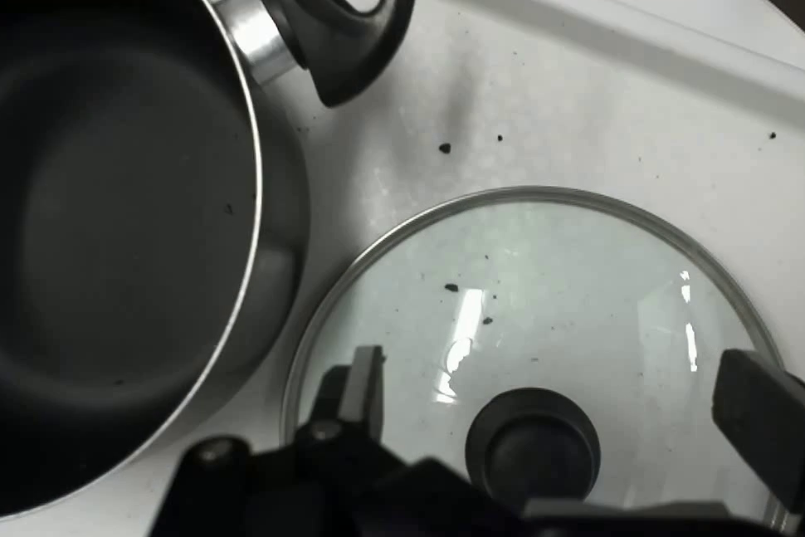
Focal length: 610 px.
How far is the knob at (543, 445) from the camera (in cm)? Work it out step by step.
Physical span ~ 5.6 cm
Endpoints: (466, 455), (596, 439)
Apparent span = sqrt((596 - 466)**2 + (455 - 439)**2) = 131 px
Distance = focal length * physical span / apparent span = 610 * 5.6 / 131 = 26.1 cm
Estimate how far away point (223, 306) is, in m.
0.324
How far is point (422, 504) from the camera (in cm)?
9.0
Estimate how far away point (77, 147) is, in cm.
33.1
